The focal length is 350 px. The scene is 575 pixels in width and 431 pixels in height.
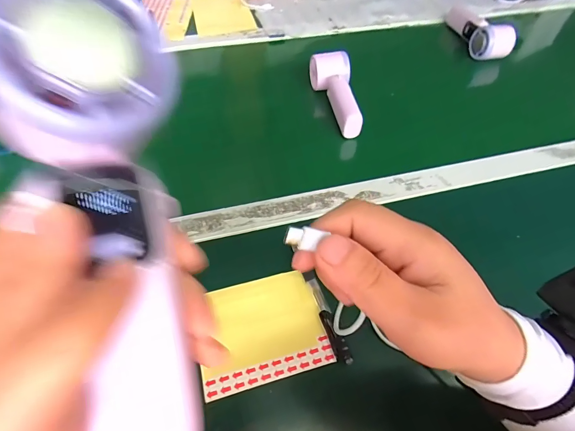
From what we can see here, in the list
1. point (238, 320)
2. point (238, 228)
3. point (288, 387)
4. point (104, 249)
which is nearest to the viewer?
point (104, 249)

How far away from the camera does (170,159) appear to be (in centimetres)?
86.0

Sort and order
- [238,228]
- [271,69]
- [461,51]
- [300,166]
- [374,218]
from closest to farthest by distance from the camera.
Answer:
[374,218], [238,228], [461,51], [300,166], [271,69]

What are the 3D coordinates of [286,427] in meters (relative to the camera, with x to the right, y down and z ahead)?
(-0.002, 0.272, 0.443)

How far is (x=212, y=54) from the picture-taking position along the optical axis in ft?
3.043

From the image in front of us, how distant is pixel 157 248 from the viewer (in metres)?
0.125

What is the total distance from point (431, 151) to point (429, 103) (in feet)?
0.288

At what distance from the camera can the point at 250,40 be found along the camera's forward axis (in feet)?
2.249

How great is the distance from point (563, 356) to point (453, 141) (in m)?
0.501

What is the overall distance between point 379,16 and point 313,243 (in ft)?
2.483

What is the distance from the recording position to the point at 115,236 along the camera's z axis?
0.371 ft

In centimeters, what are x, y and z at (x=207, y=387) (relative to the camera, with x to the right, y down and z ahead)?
(-7.0, 15.1, 30.3)

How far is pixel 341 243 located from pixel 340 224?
0.012m

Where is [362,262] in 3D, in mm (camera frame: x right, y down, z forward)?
(32, 20, 150)

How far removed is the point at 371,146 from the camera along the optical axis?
77.2cm

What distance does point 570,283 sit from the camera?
190 millimetres

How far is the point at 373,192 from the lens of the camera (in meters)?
0.443

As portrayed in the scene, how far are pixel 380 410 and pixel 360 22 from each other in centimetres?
72.0

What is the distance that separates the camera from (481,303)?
0.521 ft

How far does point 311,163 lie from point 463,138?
1.206 ft

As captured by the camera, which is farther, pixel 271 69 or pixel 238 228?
pixel 271 69

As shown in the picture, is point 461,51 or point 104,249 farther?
point 461,51

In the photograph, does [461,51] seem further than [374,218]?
Yes
